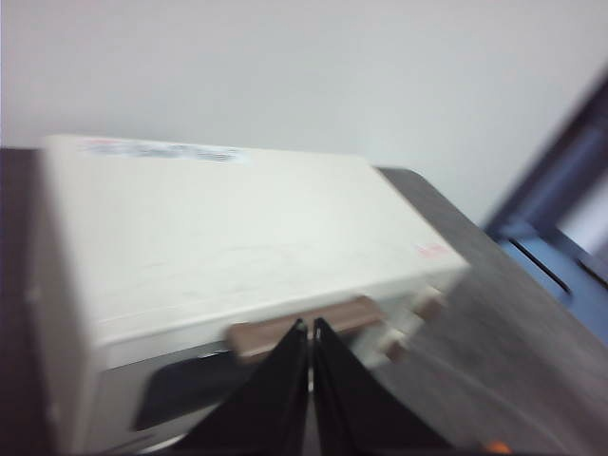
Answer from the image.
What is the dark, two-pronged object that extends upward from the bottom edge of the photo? A gripper
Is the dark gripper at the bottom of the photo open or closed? Closed, or nearly closed
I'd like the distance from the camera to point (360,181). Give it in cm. 50.9 centimeters
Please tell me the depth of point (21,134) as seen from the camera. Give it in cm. 62.5 centimeters
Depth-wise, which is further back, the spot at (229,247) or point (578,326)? Point (578,326)
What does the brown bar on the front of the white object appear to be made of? The brown bar appears to be made of wood.
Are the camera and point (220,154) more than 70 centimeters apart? No
